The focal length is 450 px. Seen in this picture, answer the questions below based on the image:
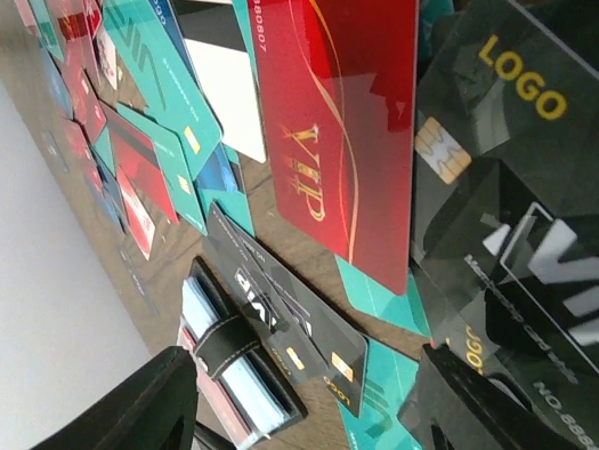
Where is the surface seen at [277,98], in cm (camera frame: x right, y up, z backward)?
(-0.6, 3.4, -11.8)

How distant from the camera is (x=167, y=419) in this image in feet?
0.269

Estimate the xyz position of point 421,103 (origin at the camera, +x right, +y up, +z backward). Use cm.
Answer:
(2.3, 2.2, -8.2)

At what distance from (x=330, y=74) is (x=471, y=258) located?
0.049 meters

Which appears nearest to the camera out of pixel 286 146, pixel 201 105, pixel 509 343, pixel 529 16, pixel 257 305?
pixel 529 16

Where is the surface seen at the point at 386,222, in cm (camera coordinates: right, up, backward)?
(2.0, 0.1, -10.5)

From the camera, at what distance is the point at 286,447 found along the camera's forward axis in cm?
29.1

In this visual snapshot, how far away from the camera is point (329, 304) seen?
0.157 m

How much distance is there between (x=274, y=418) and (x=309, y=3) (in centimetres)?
21.2

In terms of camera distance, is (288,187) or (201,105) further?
(201,105)

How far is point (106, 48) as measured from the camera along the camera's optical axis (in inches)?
8.69

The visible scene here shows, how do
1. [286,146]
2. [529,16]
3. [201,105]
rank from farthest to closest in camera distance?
1. [201,105]
2. [286,146]
3. [529,16]

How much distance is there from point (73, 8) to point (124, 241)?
246mm

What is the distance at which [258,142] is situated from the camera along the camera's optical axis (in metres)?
0.143

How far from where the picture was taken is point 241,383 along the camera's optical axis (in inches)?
10.36

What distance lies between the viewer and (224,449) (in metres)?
0.532

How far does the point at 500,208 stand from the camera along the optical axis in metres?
0.078

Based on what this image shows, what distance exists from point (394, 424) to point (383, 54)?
0.126 m

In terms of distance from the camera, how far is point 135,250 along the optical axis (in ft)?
1.341

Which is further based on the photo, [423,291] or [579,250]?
[423,291]

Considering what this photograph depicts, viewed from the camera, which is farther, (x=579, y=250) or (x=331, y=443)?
(x=331, y=443)

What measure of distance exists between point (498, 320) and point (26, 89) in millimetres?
588
